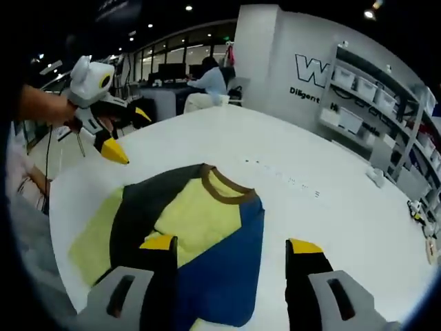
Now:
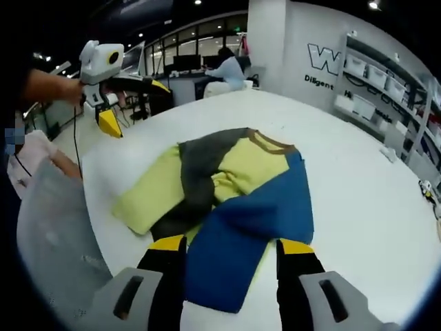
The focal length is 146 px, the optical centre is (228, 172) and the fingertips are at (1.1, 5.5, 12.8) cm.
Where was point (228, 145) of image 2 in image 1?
[173, 192]
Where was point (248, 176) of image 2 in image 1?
[186, 240]
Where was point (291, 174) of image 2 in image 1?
[242, 234]
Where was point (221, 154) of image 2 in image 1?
[161, 206]
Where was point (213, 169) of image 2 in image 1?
[149, 227]
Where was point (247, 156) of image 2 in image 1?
[192, 208]
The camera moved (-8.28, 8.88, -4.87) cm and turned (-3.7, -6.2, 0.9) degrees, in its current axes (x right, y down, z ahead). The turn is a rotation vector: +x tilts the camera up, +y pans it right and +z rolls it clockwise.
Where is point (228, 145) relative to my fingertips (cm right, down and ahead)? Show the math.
Same point in image 1: (173, 192)
Lens distortion: small
With the camera's turn undone = (173, 192) rotated by (3.7, 6.2, -0.9) degrees = (191, 183)
Parallax in y = 183 - 145 = 38 px
Pixels from centre = 183 - 172 = 11 px
Depth = (focal length · move down - pixels from centre · move ahead) / parallax = (146 · 8.88 - 11 · (-4.87)) / 38 = (1296.48 - (-53.57)) / 38 = 1350.05 / 38 = 35.5 cm
Right of the camera = (x - centre x) · depth / focal length = (228 - 228) · 35.5 / 146 = 0.0 cm
Down from the camera = (y - centre y) · depth / focal length = (145 - 172) · 35.5 / 146 = -6.6 cm
Offset = (right, down, depth) - fingertips = (0.0, -6.6, 35.5) - (1.1, 5.5, 12.8) = (-1.1, -12.1, 22.7) cm
If I closed now, would that point be between the fingertips? no
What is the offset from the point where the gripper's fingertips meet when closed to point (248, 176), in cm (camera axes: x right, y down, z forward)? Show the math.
Same point in image 1: (186, 240)
Lens distortion: too large to triangulate
Estimated depth ≈ 26.8 cm
Right of the camera = (x - centre x) · depth / focal length = (248 - 228) · 26.8 / 146 = 3.7 cm
Down from the camera = (y - centre y) · depth / focal length = (176 - 172) · 26.8 / 146 = 0.7 cm
Offset = (right, down, depth) - fingertips = (3.7, 0.7, 26.8) - (1.1, 5.5, 12.8) = (2.6, -4.8, 14.0) cm
If I closed now, would that point be between the fingertips? no
